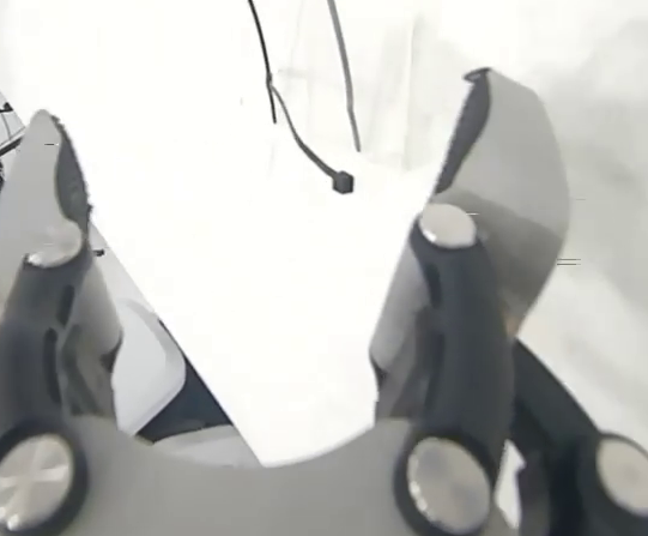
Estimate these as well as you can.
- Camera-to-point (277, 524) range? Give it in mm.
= 65
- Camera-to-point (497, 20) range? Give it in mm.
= 139
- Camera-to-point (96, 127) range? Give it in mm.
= 361
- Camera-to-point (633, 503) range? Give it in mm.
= 80
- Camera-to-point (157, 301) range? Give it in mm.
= 370
